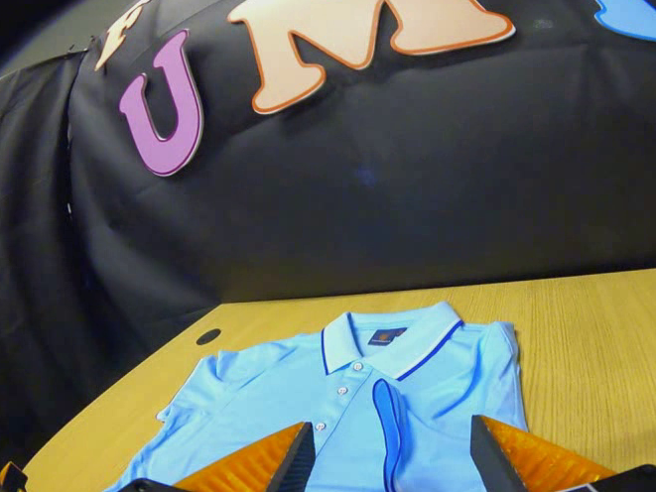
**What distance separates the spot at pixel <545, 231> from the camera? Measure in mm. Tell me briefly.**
328 millimeters, roughly.

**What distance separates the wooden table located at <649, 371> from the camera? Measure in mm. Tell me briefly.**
132 millimeters, roughly.

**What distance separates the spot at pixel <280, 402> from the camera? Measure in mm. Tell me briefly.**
277 millimeters, roughly.

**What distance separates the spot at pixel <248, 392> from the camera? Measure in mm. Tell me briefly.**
311 millimeters, roughly.

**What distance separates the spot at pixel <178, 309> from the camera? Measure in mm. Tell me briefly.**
707 millimeters, roughly.

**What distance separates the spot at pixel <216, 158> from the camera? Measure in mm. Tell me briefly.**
483 millimeters, roughly.

